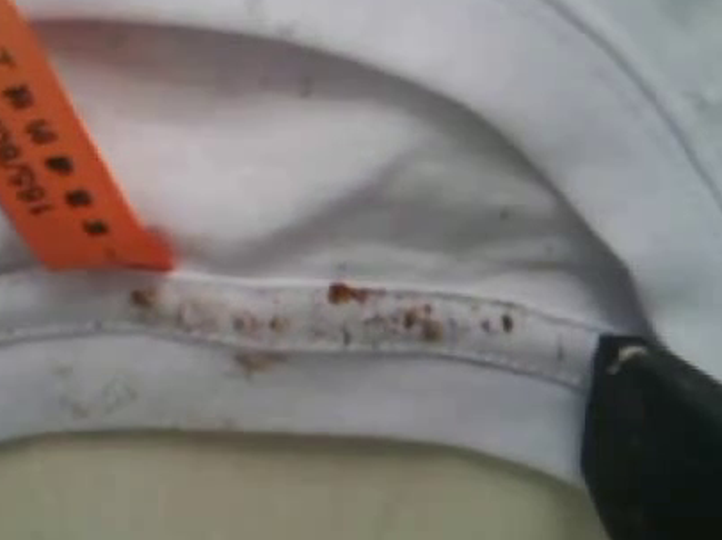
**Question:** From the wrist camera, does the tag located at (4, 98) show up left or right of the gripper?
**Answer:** left

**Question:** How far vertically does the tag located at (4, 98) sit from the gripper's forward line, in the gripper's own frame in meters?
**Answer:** up: 0.044 m

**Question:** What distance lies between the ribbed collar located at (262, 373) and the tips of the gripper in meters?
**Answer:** 0.004 m

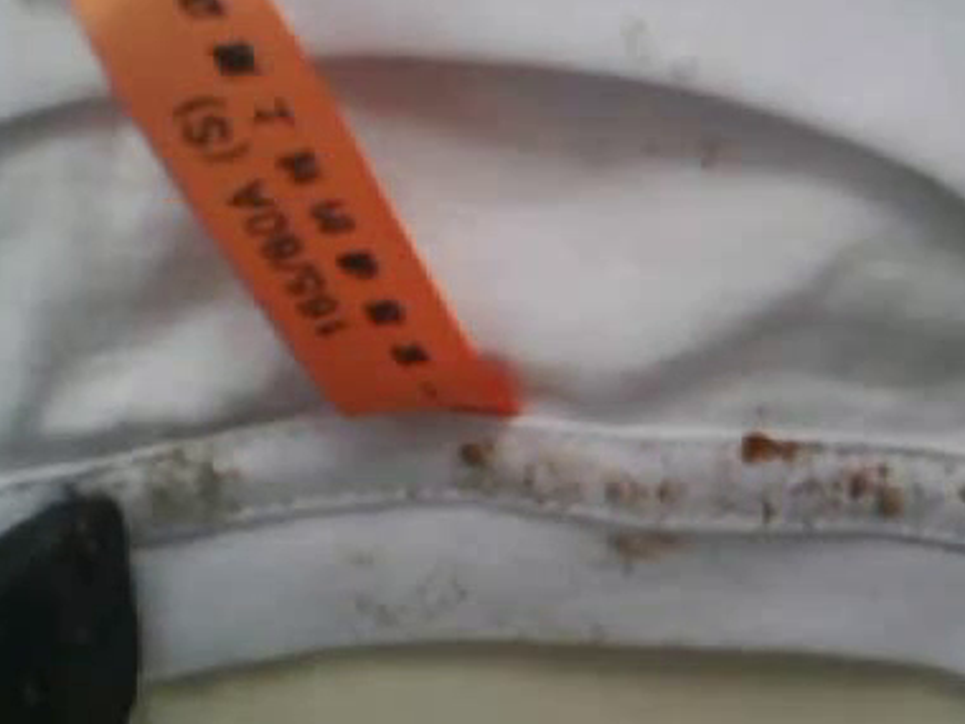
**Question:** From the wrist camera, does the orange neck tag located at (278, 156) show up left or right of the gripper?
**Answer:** left

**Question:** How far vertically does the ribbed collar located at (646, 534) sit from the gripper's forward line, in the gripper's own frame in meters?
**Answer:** up: 0.005 m

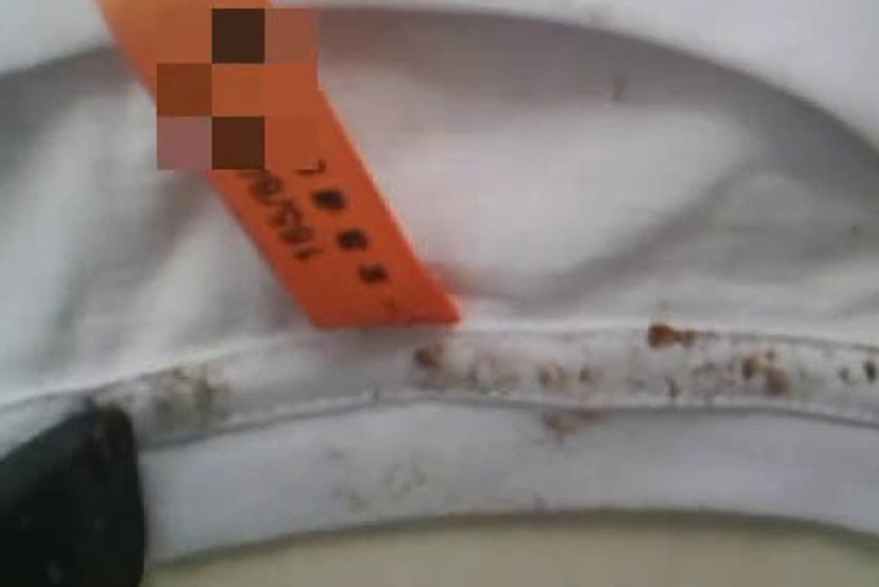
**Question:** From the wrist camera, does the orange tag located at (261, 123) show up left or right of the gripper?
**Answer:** left

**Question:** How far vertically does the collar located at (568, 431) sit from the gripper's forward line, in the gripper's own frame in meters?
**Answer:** up: 0.006 m

